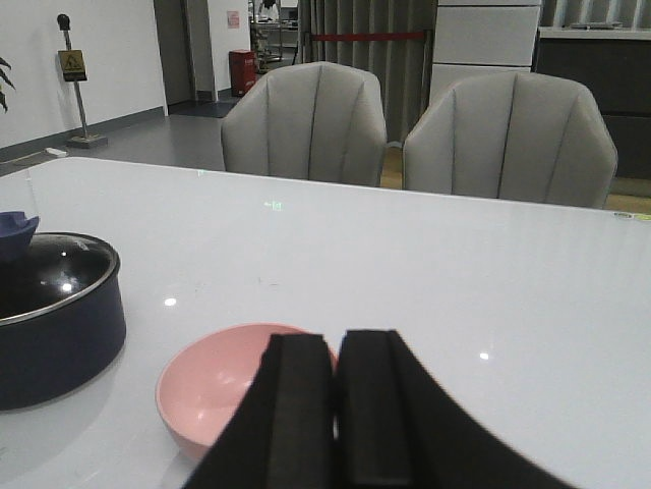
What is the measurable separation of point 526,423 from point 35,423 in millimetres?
394

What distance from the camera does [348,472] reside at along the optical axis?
0.078 metres

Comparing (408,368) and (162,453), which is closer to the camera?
(408,368)

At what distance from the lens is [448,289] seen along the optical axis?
1.955 feet

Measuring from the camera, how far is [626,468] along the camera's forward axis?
365 mm

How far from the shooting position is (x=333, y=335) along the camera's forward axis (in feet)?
1.684

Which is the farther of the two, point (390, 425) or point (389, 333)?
point (389, 333)

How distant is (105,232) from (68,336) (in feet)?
1.217

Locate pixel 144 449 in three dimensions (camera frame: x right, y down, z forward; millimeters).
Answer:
(-134, 164, 382)

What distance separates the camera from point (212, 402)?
0.400m

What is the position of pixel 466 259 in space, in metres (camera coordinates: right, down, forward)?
(0.192, 0.035, 0.670)

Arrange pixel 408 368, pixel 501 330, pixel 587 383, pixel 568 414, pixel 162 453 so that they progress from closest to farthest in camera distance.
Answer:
pixel 408 368, pixel 162 453, pixel 568 414, pixel 587 383, pixel 501 330

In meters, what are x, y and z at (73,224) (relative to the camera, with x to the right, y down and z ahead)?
(-0.386, -0.012, 0.782)

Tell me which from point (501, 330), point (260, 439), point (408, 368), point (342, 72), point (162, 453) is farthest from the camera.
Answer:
point (342, 72)

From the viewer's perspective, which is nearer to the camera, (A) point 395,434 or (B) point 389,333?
(A) point 395,434

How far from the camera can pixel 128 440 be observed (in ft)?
1.276

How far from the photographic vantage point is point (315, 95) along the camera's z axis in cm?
145.4

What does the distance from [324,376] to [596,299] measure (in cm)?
57.6

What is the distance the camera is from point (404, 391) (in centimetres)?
9.0

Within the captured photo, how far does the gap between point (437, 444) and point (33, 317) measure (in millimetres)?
393

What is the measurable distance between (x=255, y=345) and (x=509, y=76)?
3.638 feet

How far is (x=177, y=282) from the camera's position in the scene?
0.614m

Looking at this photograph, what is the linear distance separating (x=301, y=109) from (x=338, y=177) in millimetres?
229
